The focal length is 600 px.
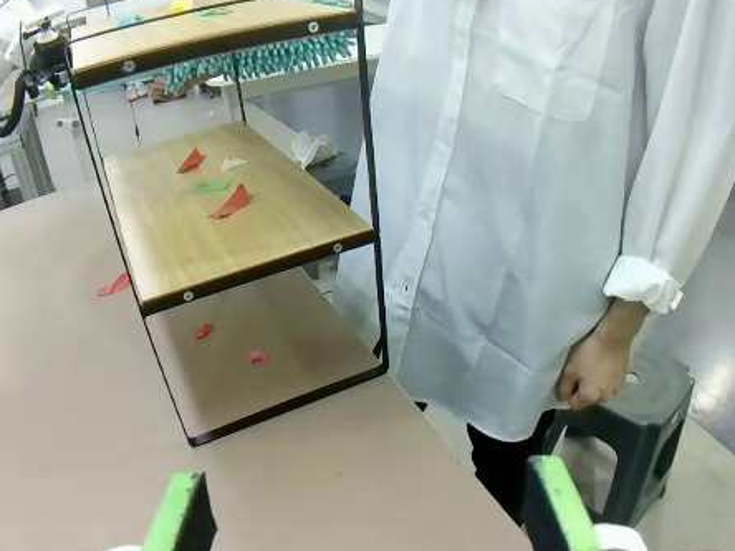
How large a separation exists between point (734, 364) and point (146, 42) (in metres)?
1.926

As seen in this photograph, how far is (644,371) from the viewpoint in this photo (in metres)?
1.178

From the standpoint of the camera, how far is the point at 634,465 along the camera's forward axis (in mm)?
1077

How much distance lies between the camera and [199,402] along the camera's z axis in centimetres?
56.3

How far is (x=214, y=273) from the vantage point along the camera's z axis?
45.7cm

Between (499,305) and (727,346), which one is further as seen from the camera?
(727,346)

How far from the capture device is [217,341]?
646mm

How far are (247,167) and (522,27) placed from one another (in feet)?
1.073

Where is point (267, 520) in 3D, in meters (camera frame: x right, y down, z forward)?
(-0.079, 0.195, 0.443)

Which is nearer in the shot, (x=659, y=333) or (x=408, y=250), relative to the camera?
(x=408, y=250)

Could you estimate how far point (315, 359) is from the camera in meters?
0.609

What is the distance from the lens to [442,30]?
22.04 inches

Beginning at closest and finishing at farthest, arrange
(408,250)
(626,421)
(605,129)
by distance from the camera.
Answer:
(605,129), (408,250), (626,421)

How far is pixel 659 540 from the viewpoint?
3.892 feet

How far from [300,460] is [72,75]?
0.356 metres

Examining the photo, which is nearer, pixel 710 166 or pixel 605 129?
pixel 710 166

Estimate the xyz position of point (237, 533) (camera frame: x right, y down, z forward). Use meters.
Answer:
(-0.102, 0.204, 0.434)

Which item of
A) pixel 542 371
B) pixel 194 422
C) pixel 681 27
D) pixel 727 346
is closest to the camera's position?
pixel 681 27

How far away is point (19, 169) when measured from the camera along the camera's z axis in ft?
6.963

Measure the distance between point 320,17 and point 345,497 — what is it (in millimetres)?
369

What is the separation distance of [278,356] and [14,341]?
0.362 m

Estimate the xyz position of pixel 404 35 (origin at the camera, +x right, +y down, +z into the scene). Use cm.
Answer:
(4.2, -26.1, 61.4)

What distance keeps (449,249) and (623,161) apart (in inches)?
8.09
